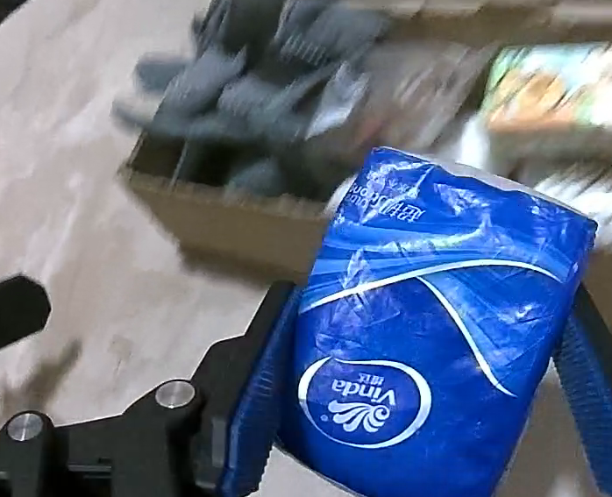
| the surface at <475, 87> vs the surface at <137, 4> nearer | the surface at <475, 87> |
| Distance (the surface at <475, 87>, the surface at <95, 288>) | 9.2 inches |
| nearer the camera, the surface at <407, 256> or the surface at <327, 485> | the surface at <407, 256> |
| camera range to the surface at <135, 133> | 14.7 inches |
